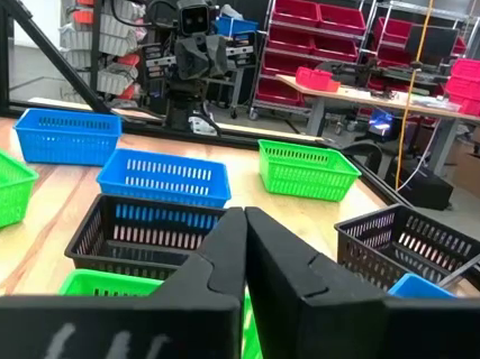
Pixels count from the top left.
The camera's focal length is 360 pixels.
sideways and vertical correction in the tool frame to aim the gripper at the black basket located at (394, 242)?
0.235 metres right, 0.209 metres down

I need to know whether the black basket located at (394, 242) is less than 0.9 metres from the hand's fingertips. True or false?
true

